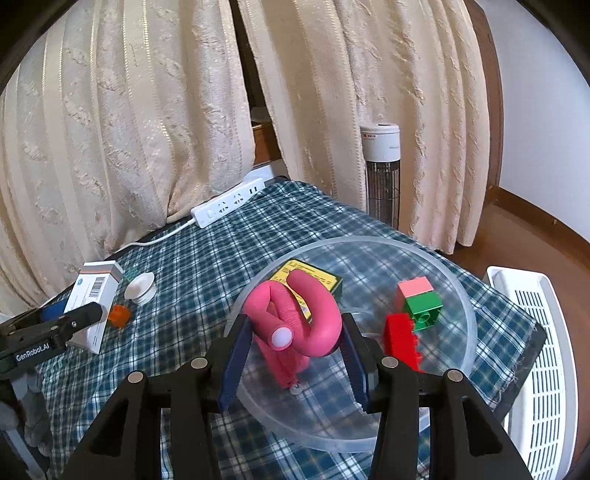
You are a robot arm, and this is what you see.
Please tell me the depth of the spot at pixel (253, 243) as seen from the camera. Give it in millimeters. Around 368 millimeters.
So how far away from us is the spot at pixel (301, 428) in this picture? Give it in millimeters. 142 millimeters, roughly.
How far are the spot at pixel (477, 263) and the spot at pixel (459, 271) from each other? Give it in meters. About 1.293 meters.
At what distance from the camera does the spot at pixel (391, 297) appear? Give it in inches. The camera is 8.9 inches from the spot at pixel (391, 297).
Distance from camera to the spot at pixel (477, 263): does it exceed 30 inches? Yes
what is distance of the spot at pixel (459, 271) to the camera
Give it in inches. About 8.7 inches from the camera.
